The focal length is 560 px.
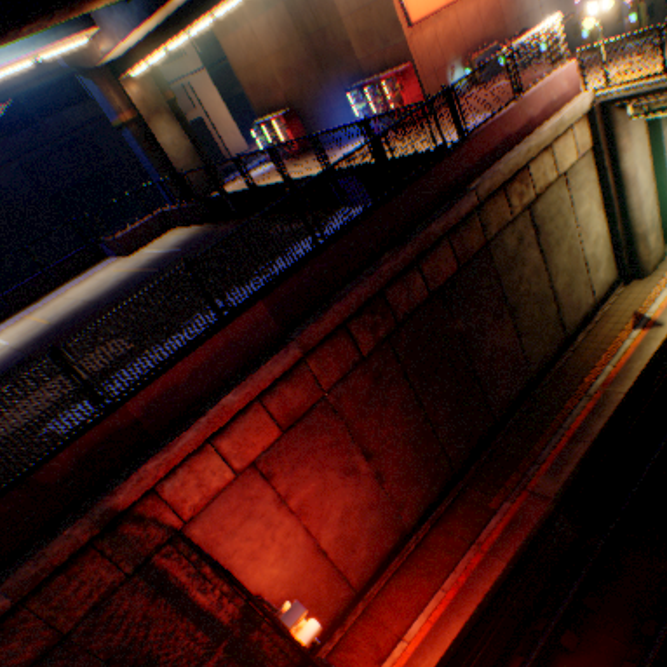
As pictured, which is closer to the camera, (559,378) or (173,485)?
(173,485)

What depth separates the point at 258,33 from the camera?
28971mm

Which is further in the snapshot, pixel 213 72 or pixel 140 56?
pixel 213 72

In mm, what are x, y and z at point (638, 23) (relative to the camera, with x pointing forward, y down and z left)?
(18632, -10161, -10193)

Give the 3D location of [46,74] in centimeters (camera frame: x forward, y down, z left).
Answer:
(3894, -1497, 1655)

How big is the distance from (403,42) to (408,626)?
2098 centimetres

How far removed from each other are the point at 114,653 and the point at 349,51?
77.8ft

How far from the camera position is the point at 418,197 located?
13.1m

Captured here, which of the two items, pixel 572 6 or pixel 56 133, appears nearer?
pixel 572 6

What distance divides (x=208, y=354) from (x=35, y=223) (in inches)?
1303

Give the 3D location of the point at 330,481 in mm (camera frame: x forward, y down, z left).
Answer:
(11942, 3260, 28)

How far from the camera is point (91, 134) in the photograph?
133 ft

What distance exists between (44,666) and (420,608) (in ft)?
23.2

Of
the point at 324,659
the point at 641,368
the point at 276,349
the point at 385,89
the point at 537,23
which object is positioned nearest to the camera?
the point at 276,349

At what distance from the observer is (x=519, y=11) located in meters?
26.5

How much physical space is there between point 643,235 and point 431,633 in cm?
1427

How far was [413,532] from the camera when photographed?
1351cm

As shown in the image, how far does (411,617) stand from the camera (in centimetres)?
1164

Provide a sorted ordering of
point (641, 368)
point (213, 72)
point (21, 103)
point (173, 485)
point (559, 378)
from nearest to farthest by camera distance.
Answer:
1. point (173, 485)
2. point (641, 368)
3. point (559, 378)
4. point (21, 103)
5. point (213, 72)

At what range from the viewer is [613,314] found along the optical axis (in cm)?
1737

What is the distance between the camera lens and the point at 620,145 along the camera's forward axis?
16456 millimetres

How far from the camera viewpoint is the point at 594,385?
49.1 feet

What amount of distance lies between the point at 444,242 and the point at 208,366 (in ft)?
20.7
